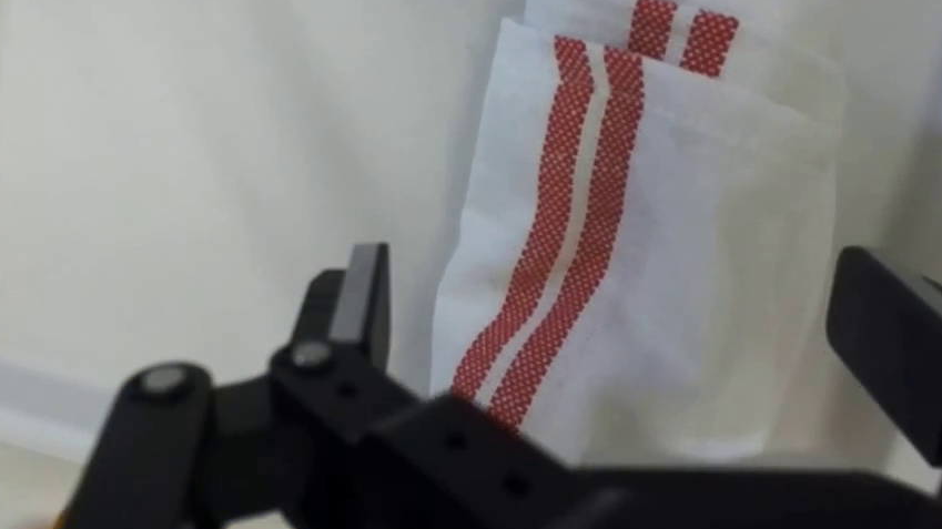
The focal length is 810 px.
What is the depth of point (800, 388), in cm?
25.9
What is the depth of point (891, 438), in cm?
25.6
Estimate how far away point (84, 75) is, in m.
0.269
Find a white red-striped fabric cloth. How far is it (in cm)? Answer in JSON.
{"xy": [623, 150], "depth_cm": 21.4}
